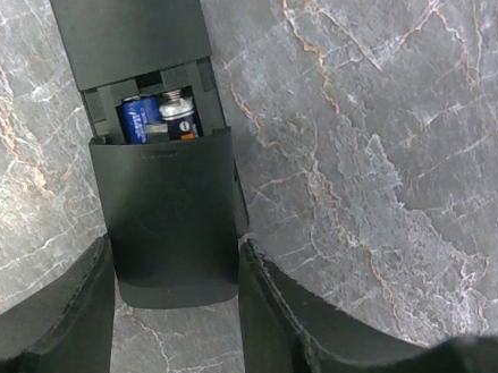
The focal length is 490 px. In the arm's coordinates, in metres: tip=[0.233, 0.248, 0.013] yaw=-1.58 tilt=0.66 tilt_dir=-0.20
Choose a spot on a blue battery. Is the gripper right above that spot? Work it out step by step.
Blue battery: pixel (141, 108)
Going straight down, the gripper lands at: (178, 247)
Offset right in the image: about -0.011 m
Offset up in the image: about 0.042 m
Image right, in the arm's axes = (cos(yaw), sin(yaw)) = (cos(-1.58), sin(-1.58)) = (-0.009, -1.000)
Image up, in the arm's axes = (-sin(yaw), cos(yaw)) = (1.000, -0.009)
Move = offset right * image right + offset up * image up = -0.011 * (-0.009, -1.000) + 0.042 * (1.000, -0.009) = (0.042, 0.011) m
New position = tip + move = (0.233, 0.248) + (0.042, 0.011) = (0.275, 0.259) m
Distance to move = sqrt(0.042^2 + 0.011^2) = 0.043 m
Lined up (within 0.02 m)? 0.043 >= 0.02, so no
